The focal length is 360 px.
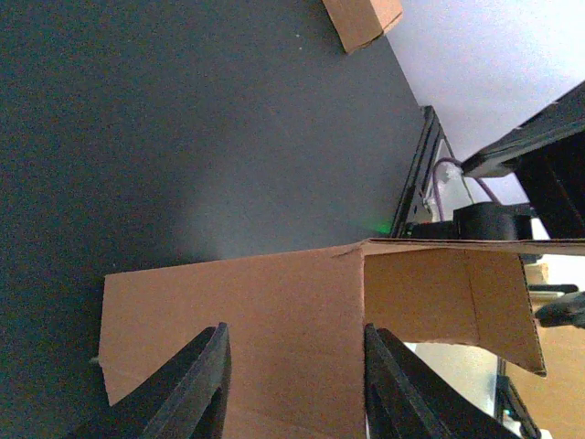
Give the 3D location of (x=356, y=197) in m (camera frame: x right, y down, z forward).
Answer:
(0.077, -0.030, 0.435)

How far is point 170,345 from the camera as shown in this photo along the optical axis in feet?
0.481

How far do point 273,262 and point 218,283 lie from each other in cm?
2.9

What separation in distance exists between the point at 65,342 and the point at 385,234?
1.239ft

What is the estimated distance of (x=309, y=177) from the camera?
37.3 centimetres

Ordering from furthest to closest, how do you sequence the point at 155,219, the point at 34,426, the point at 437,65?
the point at 437,65
the point at 155,219
the point at 34,426

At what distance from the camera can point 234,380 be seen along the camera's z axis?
0.113 metres

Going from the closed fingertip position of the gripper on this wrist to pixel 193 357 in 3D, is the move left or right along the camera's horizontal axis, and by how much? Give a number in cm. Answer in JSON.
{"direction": "left", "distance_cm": 2.1}

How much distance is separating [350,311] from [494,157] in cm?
10.5

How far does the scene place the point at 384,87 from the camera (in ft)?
1.746

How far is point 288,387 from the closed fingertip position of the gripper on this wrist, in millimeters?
12

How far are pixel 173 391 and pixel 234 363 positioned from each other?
0.186 ft

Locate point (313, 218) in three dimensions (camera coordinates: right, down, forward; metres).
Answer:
(0.020, -0.004, 0.368)

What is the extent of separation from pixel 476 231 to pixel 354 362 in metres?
0.389

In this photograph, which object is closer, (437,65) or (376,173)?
(376,173)

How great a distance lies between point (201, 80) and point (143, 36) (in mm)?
51

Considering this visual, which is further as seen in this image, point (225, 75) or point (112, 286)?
point (225, 75)

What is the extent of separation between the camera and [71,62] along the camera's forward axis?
21.6cm

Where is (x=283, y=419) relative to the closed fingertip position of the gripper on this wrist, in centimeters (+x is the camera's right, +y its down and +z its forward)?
(-0.3, 2.0, 0.1)

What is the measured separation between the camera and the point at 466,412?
0.054 meters

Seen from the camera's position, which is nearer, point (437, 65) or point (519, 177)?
point (519, 177)

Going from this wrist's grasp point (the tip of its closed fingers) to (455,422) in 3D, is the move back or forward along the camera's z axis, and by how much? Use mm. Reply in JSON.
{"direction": "back", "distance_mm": 44}

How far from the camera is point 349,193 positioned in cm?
42.4

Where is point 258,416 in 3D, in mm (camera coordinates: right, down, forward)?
(-10, 56, 103)

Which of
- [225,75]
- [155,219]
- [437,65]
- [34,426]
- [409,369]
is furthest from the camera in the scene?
[437,65]

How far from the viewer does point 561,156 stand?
19.1 centimetres

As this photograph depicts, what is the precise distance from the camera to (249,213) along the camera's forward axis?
306 millimetres
